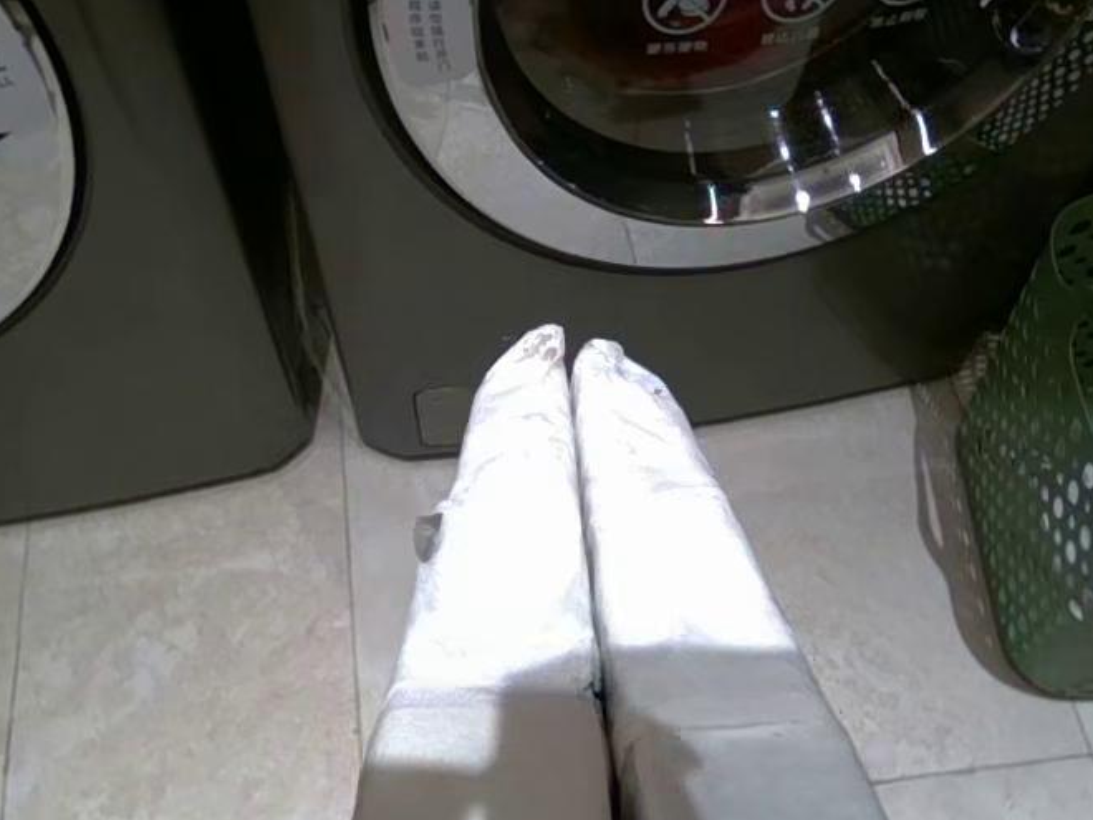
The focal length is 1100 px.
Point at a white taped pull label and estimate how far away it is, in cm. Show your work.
Position in the image: (428, 10)
Opposite edges: (382, 15), (473, 11)
Size in pixels = sqrt((473 - 382)**2 + (15 - 11)**2) = 91 px
Physical size ~ 5.4 cm
Depth = focal length * physical size / size in pixels = 1100 * 5.4 / 91 = 65.3 cm
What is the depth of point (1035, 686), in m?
0.981
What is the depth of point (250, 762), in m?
1.010
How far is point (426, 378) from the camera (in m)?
1.008
